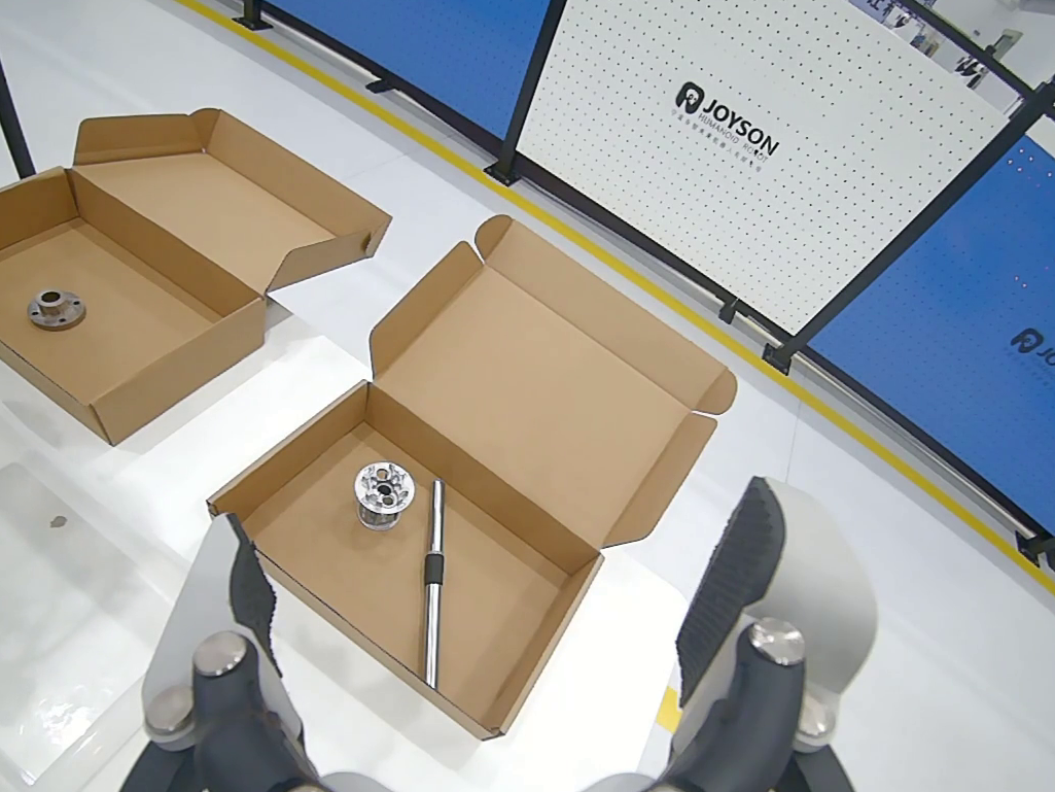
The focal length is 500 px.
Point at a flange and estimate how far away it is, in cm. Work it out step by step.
Location: (54, 313)
Opposite edges: (28, 311), (85, 311)
Apparent size = 85 - 28 = 57 px
Physical size ≈ 5.6 cm
Depth = focal length · physical size / apparent size = 500 · 5.6 / 57 = 49.1 cm
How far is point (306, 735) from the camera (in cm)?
40.8
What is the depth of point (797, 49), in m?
1.22
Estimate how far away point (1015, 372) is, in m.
1.43
